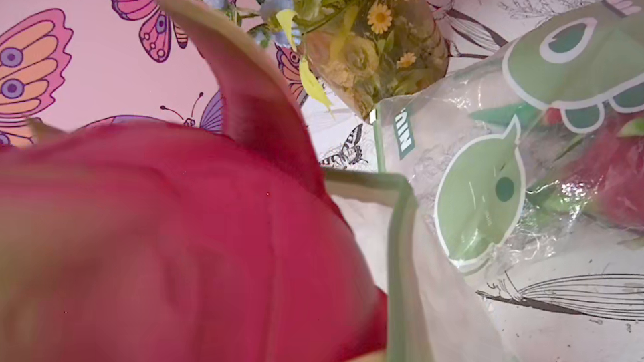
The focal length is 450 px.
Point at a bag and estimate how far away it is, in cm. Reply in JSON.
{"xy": [589, 125], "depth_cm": 32.1}
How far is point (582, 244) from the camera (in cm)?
39.0
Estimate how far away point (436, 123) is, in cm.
44.2
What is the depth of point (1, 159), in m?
0.070
